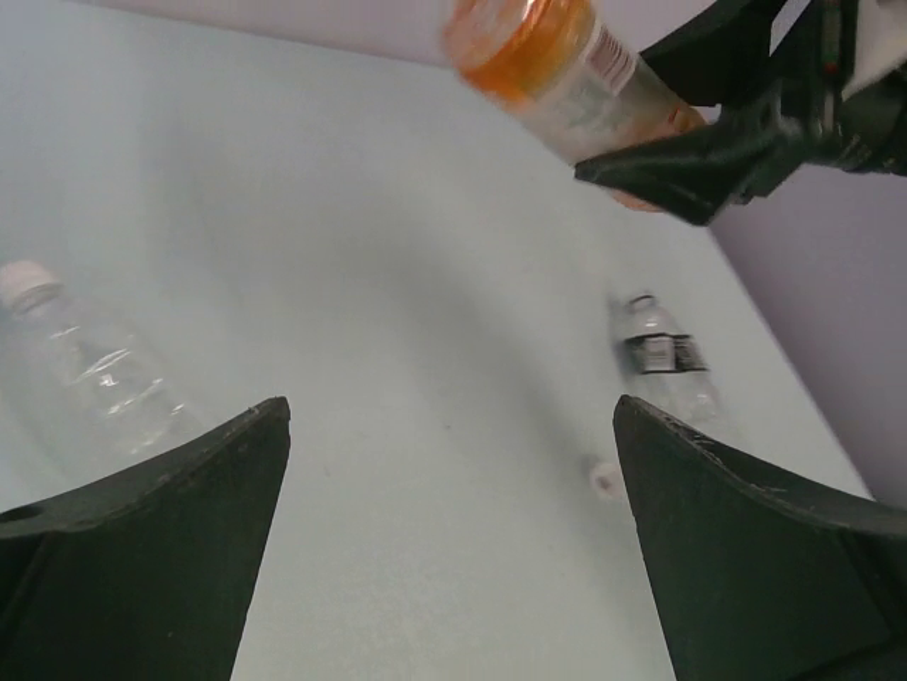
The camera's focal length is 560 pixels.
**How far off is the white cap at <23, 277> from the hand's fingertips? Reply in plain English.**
About 30.6 cm straight-line.

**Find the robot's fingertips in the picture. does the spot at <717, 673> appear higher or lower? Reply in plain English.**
The spot at <717, 673> is lower in the picture.

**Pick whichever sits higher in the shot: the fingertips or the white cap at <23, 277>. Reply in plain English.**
The white cap at <23, 277> is higher in the shot.

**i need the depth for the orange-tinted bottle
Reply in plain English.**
Its depth is about 25.6 cm.

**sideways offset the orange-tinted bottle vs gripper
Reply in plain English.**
Looks like 4.2 cm to the right.

